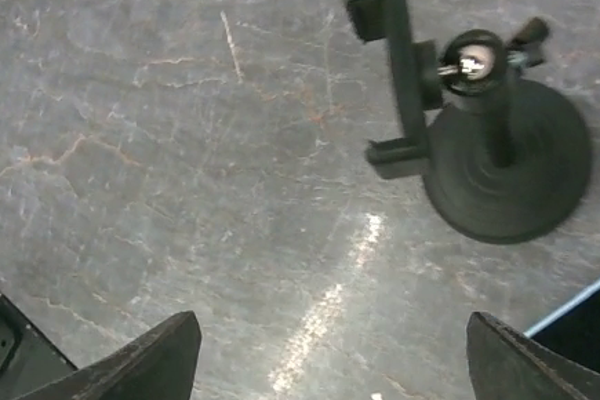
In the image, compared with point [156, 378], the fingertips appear higher.
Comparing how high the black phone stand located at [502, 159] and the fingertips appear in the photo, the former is higher.
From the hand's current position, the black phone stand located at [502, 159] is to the right.
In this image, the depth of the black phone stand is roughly 34.0 cm.
